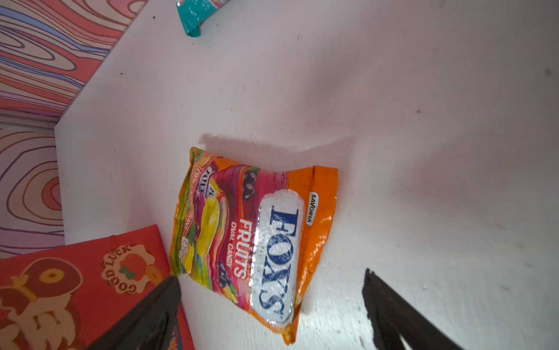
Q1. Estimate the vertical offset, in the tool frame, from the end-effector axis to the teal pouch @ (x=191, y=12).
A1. up by 13.7 centimetres

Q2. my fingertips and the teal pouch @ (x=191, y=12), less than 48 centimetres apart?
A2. yes

